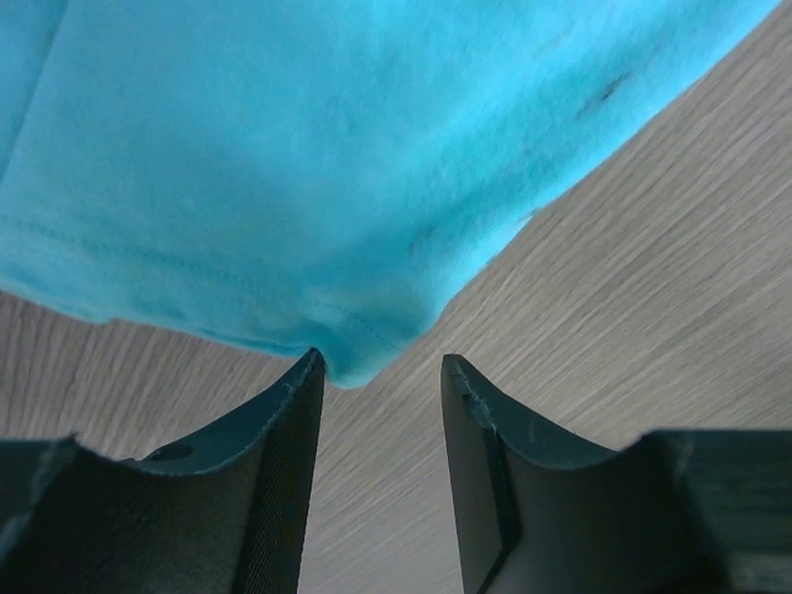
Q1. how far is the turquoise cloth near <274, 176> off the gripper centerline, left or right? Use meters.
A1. left 0.024 meters

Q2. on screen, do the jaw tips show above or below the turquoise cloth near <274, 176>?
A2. below

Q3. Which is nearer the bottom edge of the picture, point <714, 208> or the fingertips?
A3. the fingertips

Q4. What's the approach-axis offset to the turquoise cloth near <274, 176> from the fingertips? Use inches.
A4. 0.4 inches

